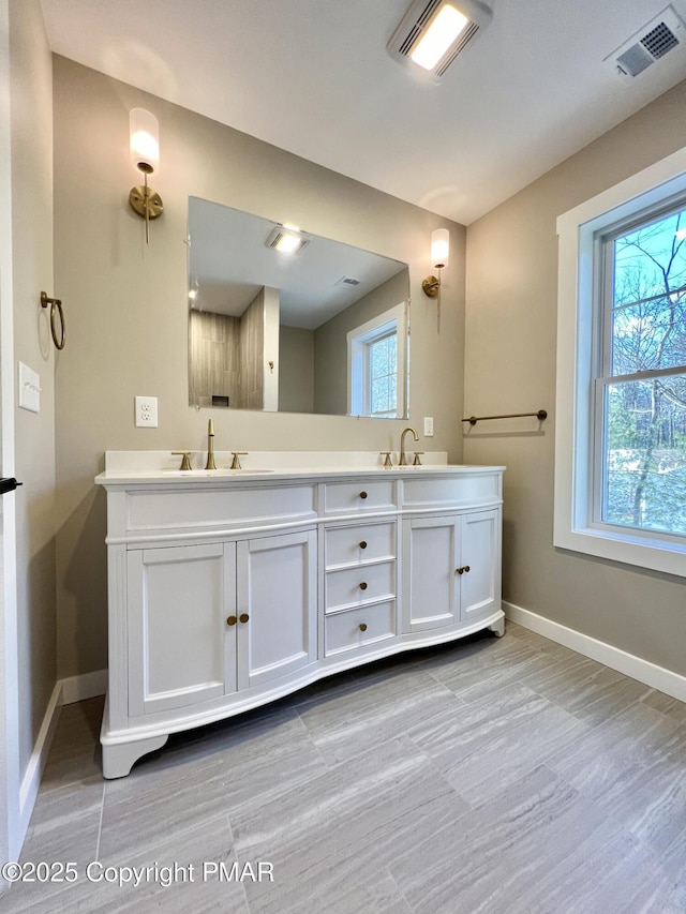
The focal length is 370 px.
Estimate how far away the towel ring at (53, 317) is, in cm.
136.4
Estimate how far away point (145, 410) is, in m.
1.610
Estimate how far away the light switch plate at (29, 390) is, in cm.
115.9
